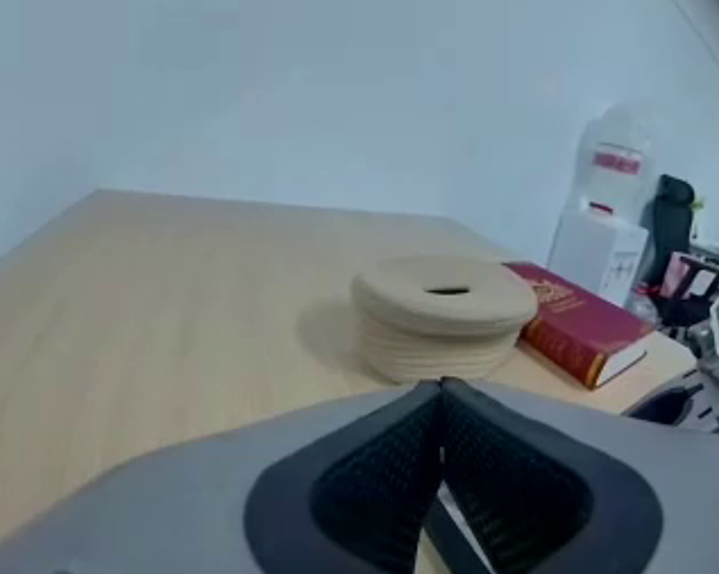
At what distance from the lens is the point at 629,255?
114.8 cm

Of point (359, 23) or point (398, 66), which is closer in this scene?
point (359, 23)

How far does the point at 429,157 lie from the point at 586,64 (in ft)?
2.67

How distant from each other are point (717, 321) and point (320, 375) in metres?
0.33

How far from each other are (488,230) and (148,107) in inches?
43.28

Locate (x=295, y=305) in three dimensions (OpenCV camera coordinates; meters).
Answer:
(-0.082, 0.024, 0.457)

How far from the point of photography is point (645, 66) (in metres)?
1.05

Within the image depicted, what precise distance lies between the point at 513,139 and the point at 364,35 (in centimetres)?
62.6

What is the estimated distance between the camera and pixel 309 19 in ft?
2.26

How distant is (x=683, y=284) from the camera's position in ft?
4.54

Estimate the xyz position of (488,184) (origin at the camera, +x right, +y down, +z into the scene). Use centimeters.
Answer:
(44.0, -34.4, 107.6)

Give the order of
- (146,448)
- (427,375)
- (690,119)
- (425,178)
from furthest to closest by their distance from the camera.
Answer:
(690,119)
(425,178)
(427,375)
(146,448)

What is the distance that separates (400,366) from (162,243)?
1.478 ft

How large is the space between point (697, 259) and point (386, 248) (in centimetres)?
184.5

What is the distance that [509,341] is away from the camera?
36.5cm

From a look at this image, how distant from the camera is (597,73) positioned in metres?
0.99

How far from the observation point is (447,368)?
0.33 m

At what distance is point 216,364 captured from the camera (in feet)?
1.10

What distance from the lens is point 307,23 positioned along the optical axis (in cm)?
69.3

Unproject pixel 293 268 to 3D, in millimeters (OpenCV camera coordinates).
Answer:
(-104, -27, 549)

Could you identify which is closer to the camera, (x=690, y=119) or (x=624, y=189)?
(x=624, y=189)

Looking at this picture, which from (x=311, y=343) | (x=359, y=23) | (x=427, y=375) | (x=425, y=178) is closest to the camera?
(x=427, y=375)
